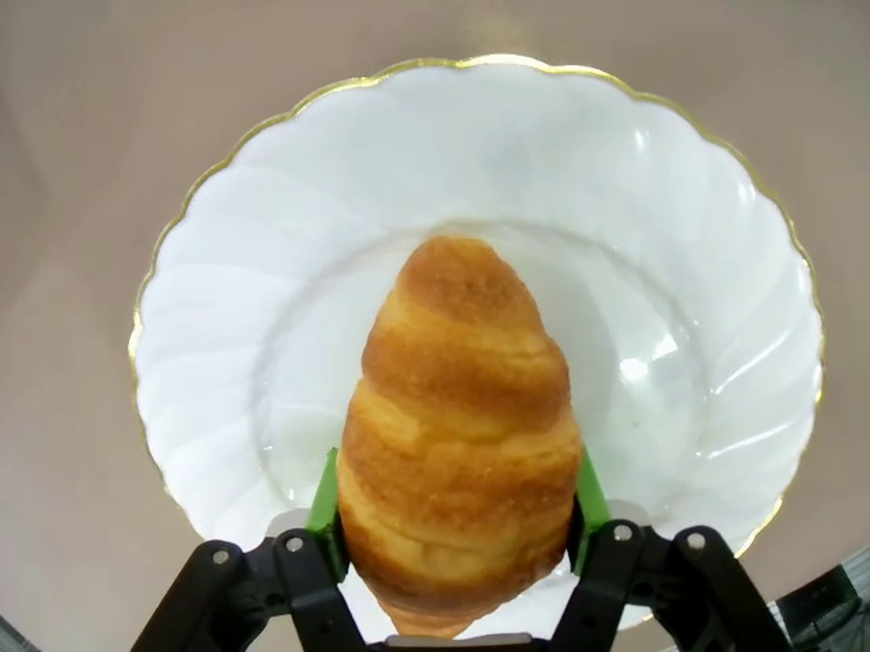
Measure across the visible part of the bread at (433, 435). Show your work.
Actual span ~ 5.5 cm
Edges: (346, 419), (581, 463)
Span in pixels = sqrt((581 - 346)**2 + (463 - 419)**2) = 239 px
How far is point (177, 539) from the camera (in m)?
0.189
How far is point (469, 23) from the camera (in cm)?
10.2
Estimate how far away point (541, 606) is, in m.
0.174
